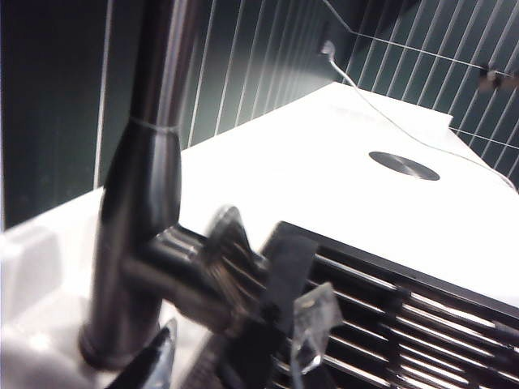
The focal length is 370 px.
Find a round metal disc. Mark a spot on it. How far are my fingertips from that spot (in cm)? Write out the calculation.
Where the fingertips would meet: pixel (230, 342), depth ~ 9.5 cm
Round metal disc: pixel (399, 164), depth ~ 86.2 cm
Ahead = object depth - fingertip depth = 86.2 - 9.5 = 76.7 cm
Right of the fingertips ~ 32.0 cm
Down from the fingertips ~ -11.1 cm
Distance = sqrt(ahead**2 + right**2 + down**2) = sqrt(76.7**2 + 32.0**2 + (-11.1)**2) = 83.8 cm
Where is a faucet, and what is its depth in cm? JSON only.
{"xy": [150, 261], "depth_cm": 18.2}
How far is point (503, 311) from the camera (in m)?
0.376
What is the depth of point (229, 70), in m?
0.460
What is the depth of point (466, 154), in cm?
122.5
